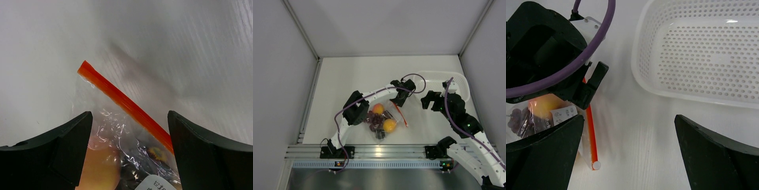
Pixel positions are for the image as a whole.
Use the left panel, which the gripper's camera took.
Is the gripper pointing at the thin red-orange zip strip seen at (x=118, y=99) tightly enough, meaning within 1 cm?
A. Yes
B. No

B

